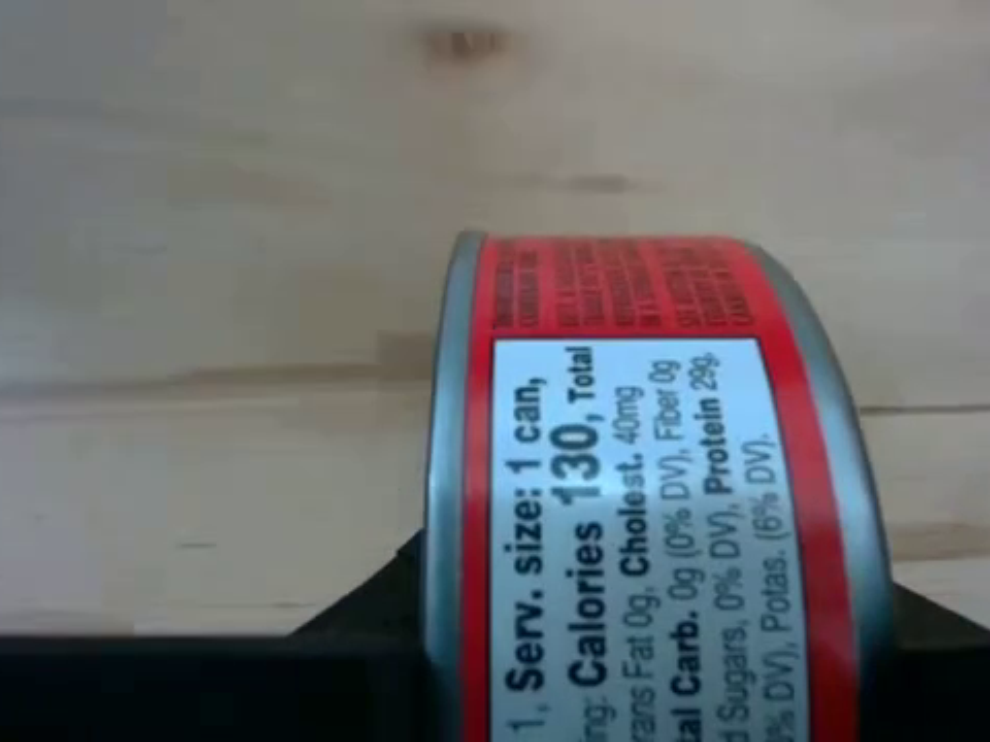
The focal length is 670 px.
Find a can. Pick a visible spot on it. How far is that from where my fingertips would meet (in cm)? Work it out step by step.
Where the fingertips would meet: at (597, 494), depth ≈ 11.0 cm
Can: at (656, 609), depth ≈ 5.8 cm
Forward = object depth - fingertip depth = 5.8 - 11.0 = -5.2 cm
Right of the fingertips ≈ 0.0 cm
Down from the fingertips ≈ 0.1 cm
Distance = √(forward² + right² + down²) = √((-5.2)² + 0.0² + 0.1²) = 5.2 cm
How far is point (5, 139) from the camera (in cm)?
12.9
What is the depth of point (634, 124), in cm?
14.2
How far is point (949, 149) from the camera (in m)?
0.151
